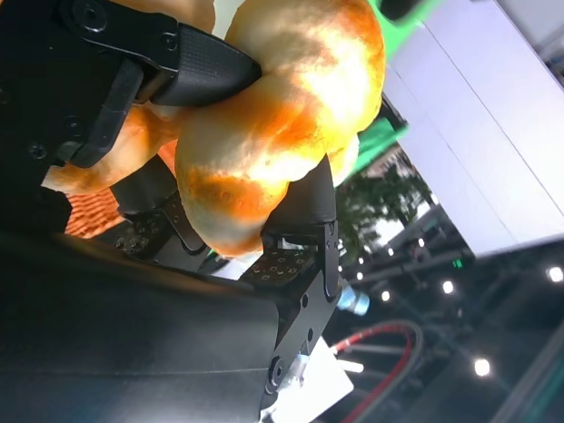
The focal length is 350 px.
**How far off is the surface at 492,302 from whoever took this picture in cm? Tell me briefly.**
I'd say 421 cm.

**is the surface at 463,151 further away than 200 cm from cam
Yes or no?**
yes

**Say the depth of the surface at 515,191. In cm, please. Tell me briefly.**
Roughly 222 cm.

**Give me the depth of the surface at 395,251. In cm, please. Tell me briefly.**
Maybe 524 cm.

